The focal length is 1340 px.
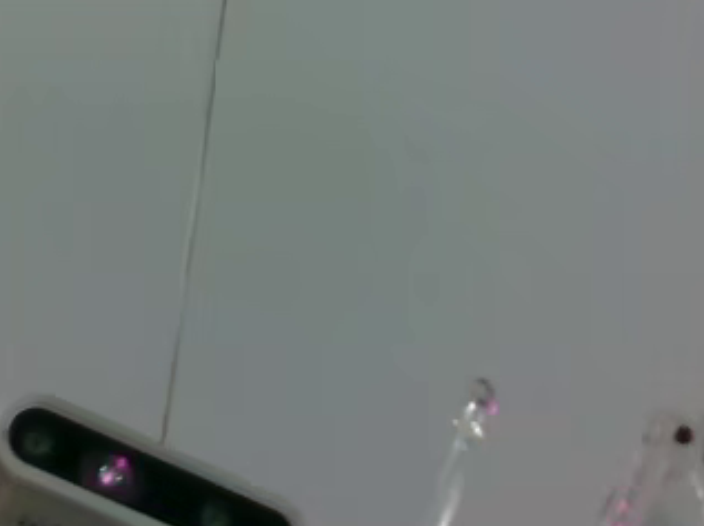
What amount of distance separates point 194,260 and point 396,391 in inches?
5.54

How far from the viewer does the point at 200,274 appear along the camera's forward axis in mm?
794

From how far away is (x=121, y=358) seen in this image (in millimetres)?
783

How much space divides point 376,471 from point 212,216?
6.94 inches

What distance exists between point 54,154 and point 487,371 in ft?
0.944

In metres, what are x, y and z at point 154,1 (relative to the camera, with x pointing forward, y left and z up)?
(0.812, 0.121, 0.161)

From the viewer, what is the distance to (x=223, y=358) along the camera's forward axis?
788 mm

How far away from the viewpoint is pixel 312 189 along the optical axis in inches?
31.75

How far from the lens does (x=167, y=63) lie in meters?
0.808

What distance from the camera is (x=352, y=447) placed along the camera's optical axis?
0.788 m

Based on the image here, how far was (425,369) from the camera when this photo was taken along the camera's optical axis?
0.799 metres

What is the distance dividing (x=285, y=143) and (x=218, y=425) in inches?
6.78

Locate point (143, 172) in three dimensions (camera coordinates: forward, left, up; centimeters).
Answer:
(79.9, 12.5, 5.4)

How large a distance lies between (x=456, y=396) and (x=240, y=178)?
0.589 feet

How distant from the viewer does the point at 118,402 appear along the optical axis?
0.779 meters

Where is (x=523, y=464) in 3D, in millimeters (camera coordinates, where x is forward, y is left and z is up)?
(798, -97, -115)

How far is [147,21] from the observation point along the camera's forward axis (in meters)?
0.810

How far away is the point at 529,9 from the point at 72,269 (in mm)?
319
